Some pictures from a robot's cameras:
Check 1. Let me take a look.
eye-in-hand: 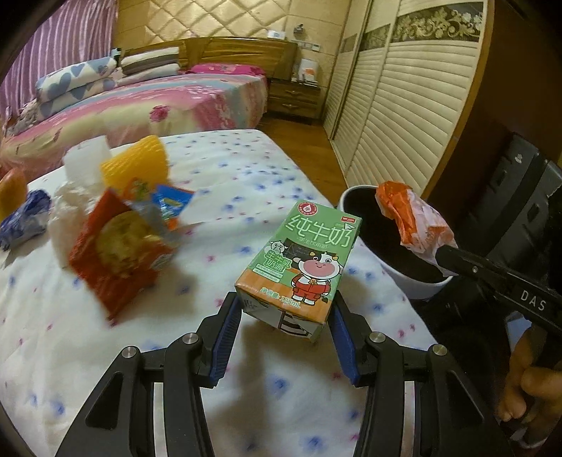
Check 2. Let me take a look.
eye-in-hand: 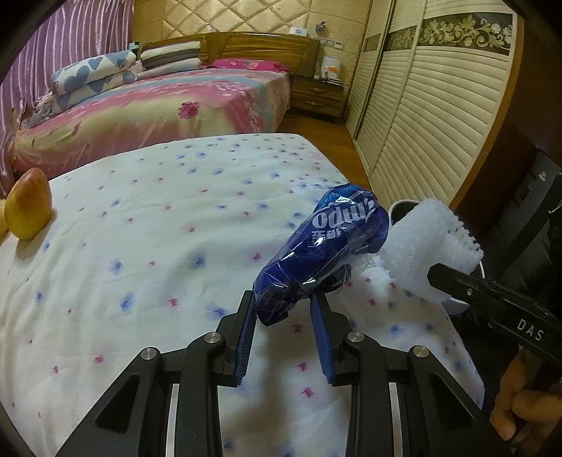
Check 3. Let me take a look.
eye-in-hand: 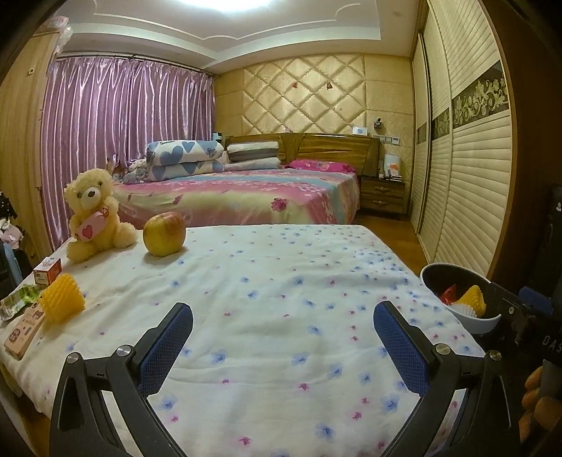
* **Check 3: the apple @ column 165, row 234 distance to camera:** 36.9 centimetres
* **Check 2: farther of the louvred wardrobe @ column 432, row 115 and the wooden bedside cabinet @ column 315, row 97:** The wooden bedside cabinet
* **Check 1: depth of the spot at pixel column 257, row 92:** 140.2 centimetres
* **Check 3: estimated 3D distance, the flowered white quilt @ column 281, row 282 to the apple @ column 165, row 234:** 23.5 centimetres
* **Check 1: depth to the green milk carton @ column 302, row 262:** 11.2 centimetres
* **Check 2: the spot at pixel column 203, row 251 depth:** 17.6 centimetres
